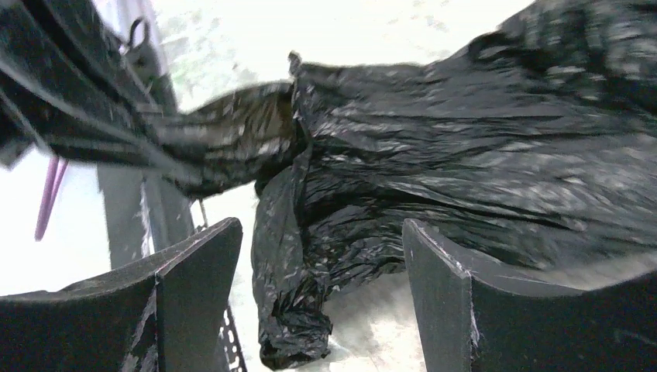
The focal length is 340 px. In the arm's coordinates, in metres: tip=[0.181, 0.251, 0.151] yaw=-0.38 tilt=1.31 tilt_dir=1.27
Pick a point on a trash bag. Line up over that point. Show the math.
Trash bag: at (491, 142)
Going straight down, the gripper lands at: (380, 276)
Gap right in the picture ≈ 0.095 m
Gap up in the picture ≈ 0.085 m
Picture right, in the arm's axes = (cos(yaw), sin(yaw)) = (cos(-0.38), sin(-0.38)) = (0.929, -0.371)
Picture up, in the arm's axes = (-sin(yaw), cos(yaw)) = (0.371, 0.929)
Move = gap right × picture right + gap up × picture up = 0.095 × (0.929, -0.371) + 0.085 × (0.371, 0.929) = (0.120, 0.044) m
Target = tip + move = (0.181, 0.251) + (0.120, 0.044) = (0.301, 0.295) m
Distance to move = √(0.120² + 0.044²) = 0.128 m
Lined up before the move (within 0.02 m)? 0.128 ≥ 0.02, so no
